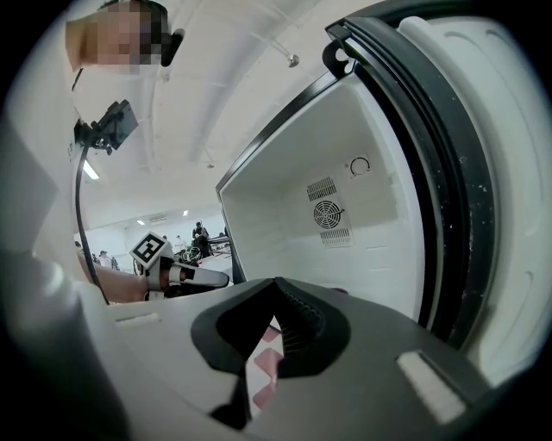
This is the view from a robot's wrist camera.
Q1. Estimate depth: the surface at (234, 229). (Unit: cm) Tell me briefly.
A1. Approximately 37.9 cm.

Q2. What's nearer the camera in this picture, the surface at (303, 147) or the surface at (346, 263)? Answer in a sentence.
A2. The surface at (303, 147) is closer.

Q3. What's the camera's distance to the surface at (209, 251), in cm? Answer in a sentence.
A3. That's 253.5 cm.

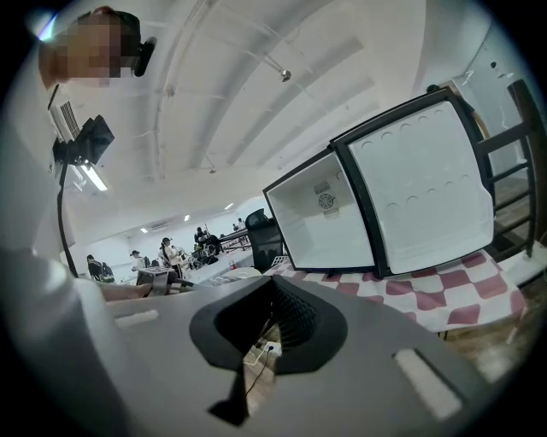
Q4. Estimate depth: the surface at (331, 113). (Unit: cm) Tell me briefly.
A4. Approximately 336.3 cm.

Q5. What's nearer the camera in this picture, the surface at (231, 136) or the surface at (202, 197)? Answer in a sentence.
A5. The surface at (231, 136) is closer.

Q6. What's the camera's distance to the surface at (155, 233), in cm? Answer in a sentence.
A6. That's 409.6 cm.

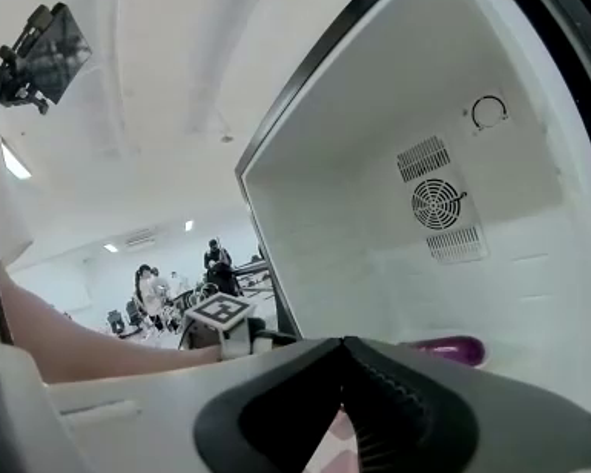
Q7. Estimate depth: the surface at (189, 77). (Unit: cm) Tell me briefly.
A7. Approximately 296.5 cm.

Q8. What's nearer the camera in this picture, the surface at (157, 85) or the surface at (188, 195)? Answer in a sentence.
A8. The surface at (157, 85) is closer.

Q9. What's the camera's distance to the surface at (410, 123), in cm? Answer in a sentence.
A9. That's 31.1 cm.

